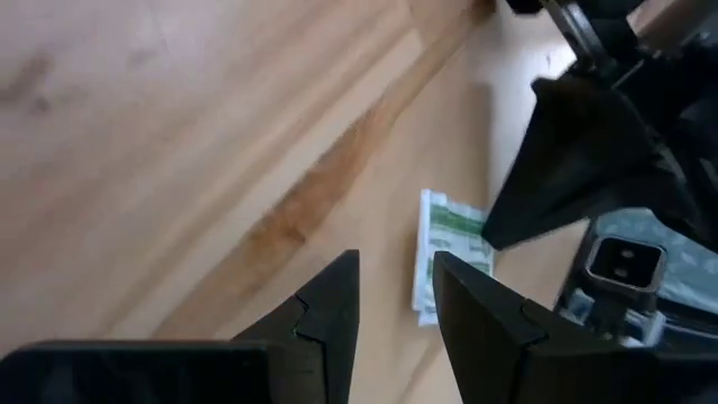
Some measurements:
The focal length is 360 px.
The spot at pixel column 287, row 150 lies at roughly 9.9 centimeters from the camera.
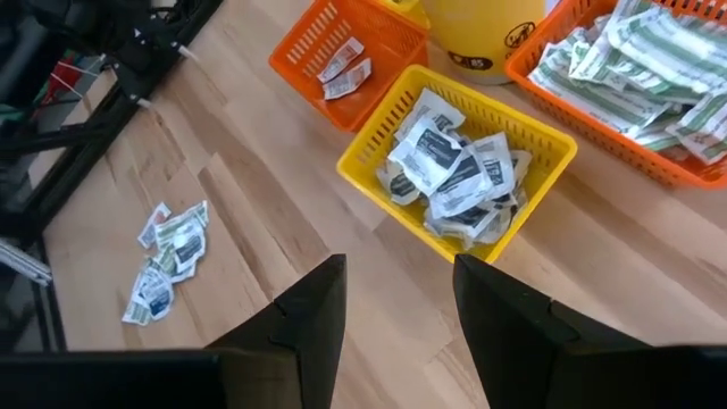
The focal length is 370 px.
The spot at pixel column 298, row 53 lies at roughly 41.0 centimeters from the camera.
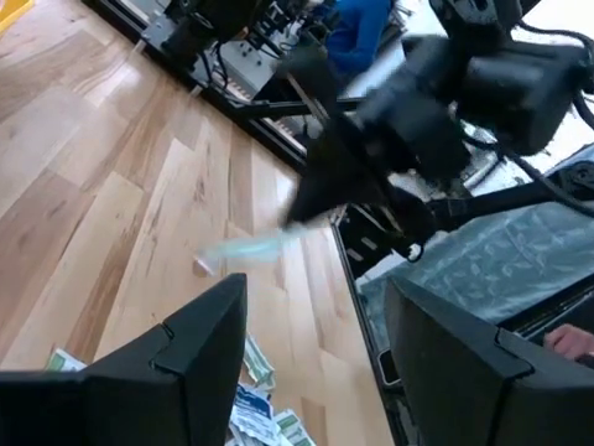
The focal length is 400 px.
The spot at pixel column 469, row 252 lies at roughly 234.7 centimeters from the camera.
